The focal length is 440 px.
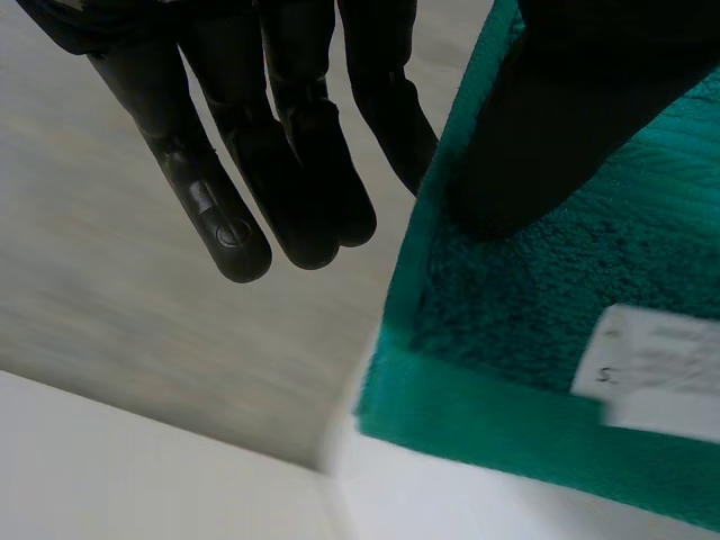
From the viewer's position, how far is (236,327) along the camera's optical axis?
0.569m

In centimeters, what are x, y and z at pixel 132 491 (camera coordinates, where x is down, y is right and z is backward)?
(20.5, -21.5, -41.2)

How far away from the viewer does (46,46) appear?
18.58 inches

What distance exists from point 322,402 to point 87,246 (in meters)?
0.354

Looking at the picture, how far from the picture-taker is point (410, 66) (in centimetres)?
58.9

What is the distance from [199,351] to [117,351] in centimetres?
9.5

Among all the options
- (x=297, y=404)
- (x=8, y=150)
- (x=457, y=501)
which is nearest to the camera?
(x=457, y=501)

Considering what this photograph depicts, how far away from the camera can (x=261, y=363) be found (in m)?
0.584

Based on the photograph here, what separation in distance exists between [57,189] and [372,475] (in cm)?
48.3

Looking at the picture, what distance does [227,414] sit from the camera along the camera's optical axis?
58.0 cm

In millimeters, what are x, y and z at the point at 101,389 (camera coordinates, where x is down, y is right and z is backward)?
(141, -315, -532)

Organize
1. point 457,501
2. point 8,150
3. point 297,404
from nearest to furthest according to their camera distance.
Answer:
point 457,501 → point 8,150 → point 297,404

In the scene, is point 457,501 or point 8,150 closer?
point 457,501

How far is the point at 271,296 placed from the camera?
576 mm

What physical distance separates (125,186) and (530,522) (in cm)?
52.1

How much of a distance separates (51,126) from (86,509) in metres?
0.394

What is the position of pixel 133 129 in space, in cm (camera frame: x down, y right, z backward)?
(-16.6, -26.3, -50.6)

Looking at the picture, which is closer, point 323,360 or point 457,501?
point 457,501

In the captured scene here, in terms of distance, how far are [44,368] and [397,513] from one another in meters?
0.433

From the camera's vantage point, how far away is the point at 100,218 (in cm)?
50.8

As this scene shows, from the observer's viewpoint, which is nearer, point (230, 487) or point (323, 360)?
point (230, 487)

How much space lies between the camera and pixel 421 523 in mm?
396

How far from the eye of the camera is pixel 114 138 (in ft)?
1.645
